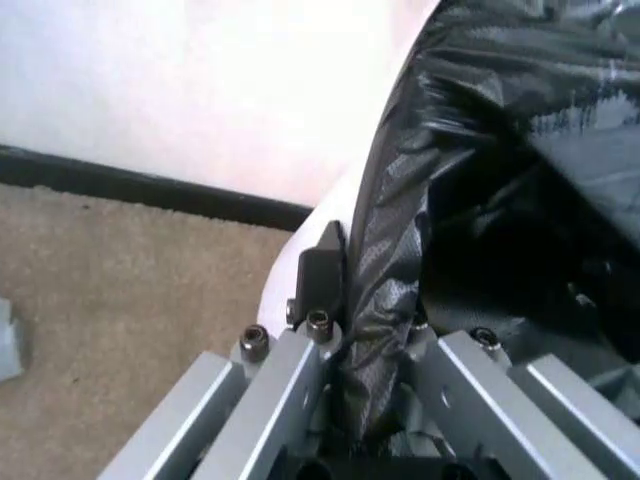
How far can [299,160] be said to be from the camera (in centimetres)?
52.4

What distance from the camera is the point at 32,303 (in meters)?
0.394

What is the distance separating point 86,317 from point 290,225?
0.332 m

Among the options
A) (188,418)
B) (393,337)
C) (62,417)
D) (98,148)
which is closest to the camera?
(188,418)

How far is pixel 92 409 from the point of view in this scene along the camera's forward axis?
1.229 feet

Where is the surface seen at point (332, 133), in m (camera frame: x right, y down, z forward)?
(0.021, -0.127, 0.500)

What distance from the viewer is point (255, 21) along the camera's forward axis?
0.372 m

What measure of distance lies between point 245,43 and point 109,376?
0.349 meters

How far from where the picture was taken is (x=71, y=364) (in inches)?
15.15

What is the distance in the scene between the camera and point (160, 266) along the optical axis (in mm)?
486

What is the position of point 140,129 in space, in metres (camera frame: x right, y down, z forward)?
(-0.243, -0.116, 0.436)

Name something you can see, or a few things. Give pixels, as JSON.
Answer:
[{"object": "bag", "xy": [499, 151]}]

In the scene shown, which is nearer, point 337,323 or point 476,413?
point 476,413

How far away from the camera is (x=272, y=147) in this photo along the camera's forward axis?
1.633 feet

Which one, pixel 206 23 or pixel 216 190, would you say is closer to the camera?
pixel 206 23

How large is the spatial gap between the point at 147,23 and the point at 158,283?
26.2 centimetres

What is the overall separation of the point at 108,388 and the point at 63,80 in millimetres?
281

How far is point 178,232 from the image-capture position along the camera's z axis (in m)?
0.522
